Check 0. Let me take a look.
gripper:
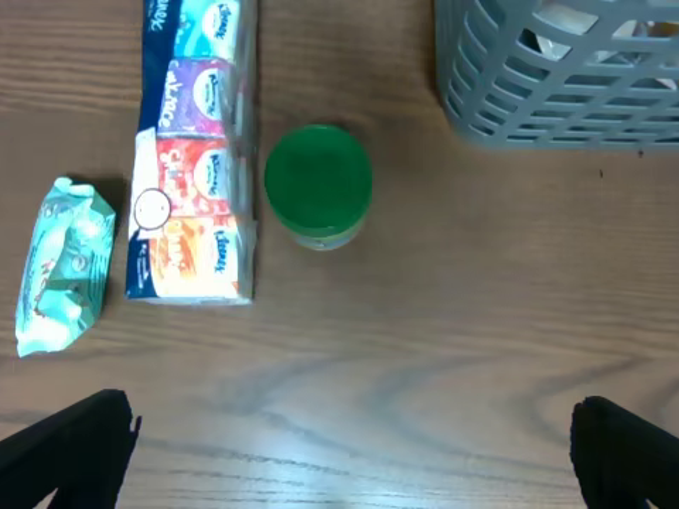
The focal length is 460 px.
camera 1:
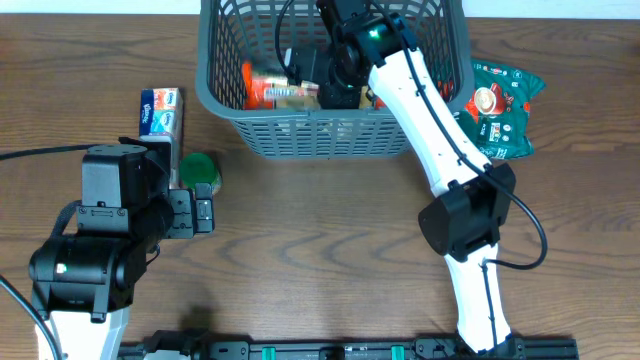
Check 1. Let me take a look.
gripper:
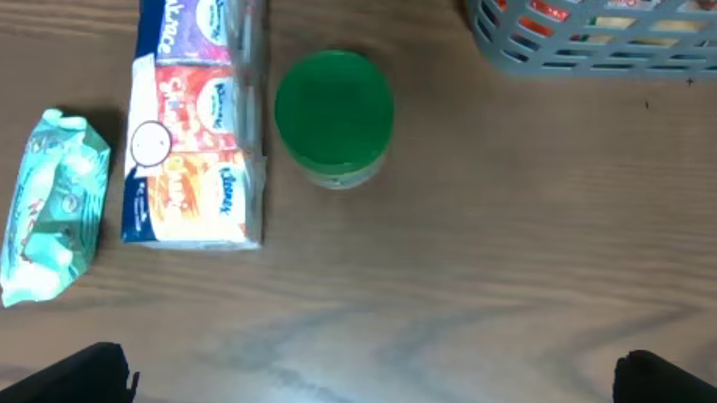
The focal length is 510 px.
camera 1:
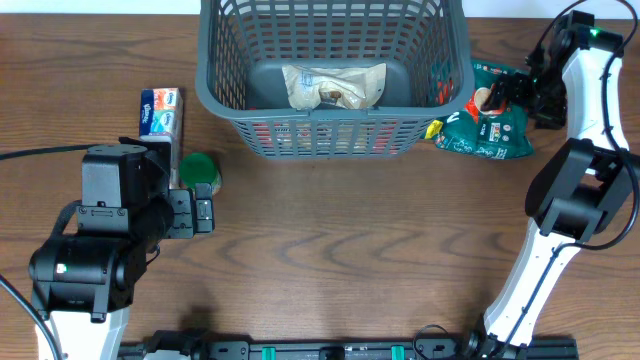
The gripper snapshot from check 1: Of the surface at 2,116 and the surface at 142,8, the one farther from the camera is the surface at 2,116.
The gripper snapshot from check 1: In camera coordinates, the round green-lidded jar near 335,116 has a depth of 276 millimeters.
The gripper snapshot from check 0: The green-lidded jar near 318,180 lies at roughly 276 millimeters from the camera.
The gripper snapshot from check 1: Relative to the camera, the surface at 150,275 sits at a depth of 347 millimeters.
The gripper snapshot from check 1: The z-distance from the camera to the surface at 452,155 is 357 millimeters.
